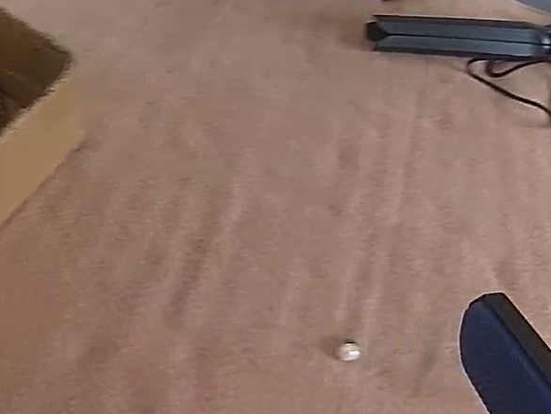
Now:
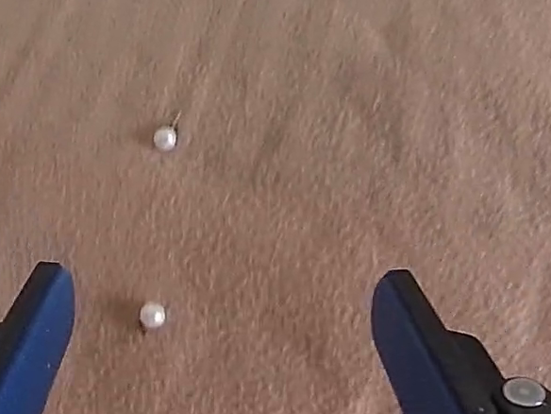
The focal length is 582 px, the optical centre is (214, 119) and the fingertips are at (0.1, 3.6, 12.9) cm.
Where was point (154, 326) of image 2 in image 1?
out of view
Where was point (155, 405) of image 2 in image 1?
out of view
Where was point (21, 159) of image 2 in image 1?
[218, 358]
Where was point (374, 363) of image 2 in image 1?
out of view
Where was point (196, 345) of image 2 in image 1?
out of view
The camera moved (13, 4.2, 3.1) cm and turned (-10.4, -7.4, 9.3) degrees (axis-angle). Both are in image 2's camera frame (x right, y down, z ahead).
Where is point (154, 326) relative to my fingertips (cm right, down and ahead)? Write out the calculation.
Match in image 1: out of view, so can't triangulate
Estimated depth ≈ 18.6 cm
Right of the camera ≈ -2.0 cm
Down from the camera ≈ 6.9 cm
Offset = (right, down, depth) - fingertips = (-2.0, 6.9, 18.6) - (0.1, 3.6, 12.9) = (-2.1, 3.3, 5.7) cm
Between the fingers? no
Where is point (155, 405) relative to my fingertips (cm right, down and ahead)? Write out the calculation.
Match in image 1: out of view, so can't triangulate
Estimated depth ≈ 17.2 cm
Right of the camera ≈ -1.9 cm
Down from the camera ≈ 9.3 cm
Offset = (right, down, depth) - fingertips = (-1.9, 9.3, 17.2) - (0.1, 3.6, 12.9) = (-2.0, 5.7, 4.3) cm
Between the fingers? no
